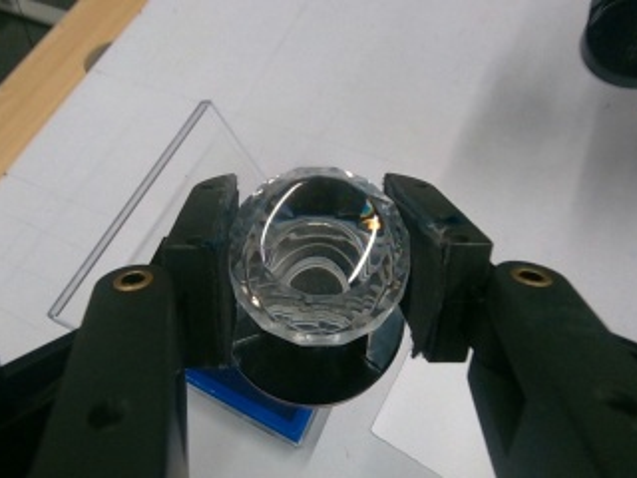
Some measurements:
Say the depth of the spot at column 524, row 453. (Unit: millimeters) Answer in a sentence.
It's about 65 millimetres away.
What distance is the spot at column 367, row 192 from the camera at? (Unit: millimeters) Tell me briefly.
Depth: 99 millimetres.
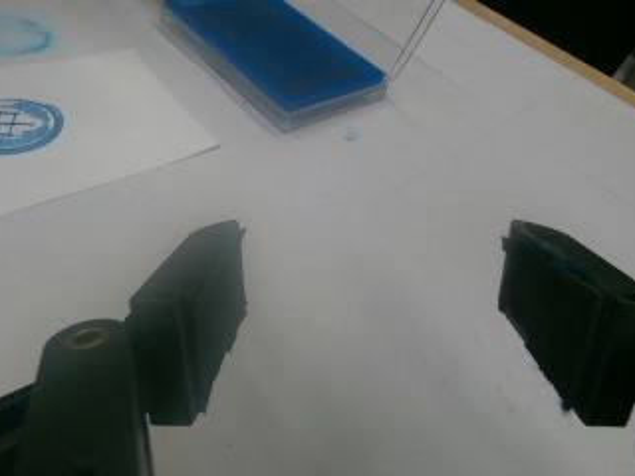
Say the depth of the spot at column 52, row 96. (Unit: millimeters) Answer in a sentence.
It's about 231 millimetres away.
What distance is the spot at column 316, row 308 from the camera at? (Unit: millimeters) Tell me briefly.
Depth: 178 millimetres.
